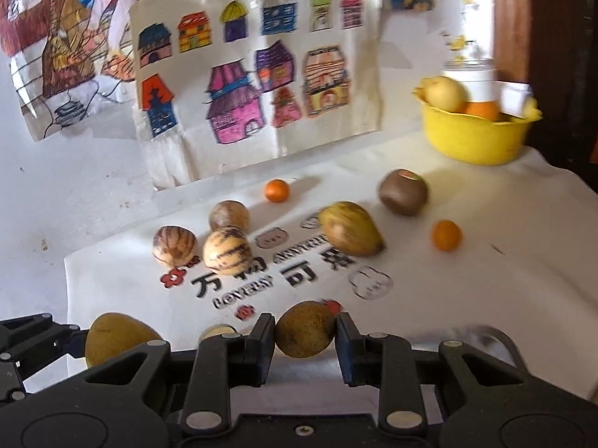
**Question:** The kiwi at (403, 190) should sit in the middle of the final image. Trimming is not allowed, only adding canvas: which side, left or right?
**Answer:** right

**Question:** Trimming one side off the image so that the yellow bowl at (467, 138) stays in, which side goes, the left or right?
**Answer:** left

